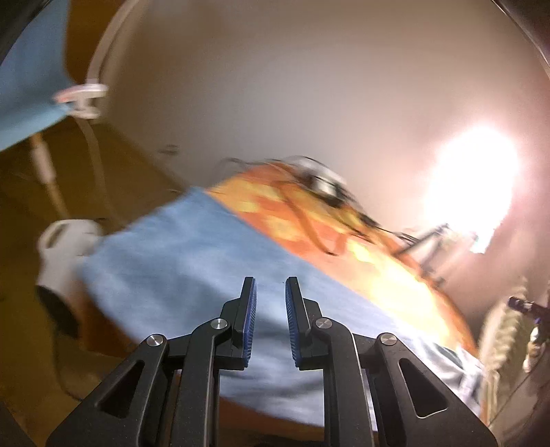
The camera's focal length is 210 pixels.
In this photo, of point [233, 235] and point [307, 85], the one closer to the camera is point [233, 235].
From the look of it, point [278, 205] is four hundred twenty-eight millimetres from the camera.
Point [288, 356] and point [278, 205] are three hundred nine millimetres apart.
Out of point [288, 356] and point [240, 144], closest to the camera is point [288, 356].
Comparing point [207, 305] and point [260, 131], the smaller distance from the camera belongs to point [207, 305].
The distance separating point [307, 85] and point [240, 144] is roughly three hundred sixteen millimetres.
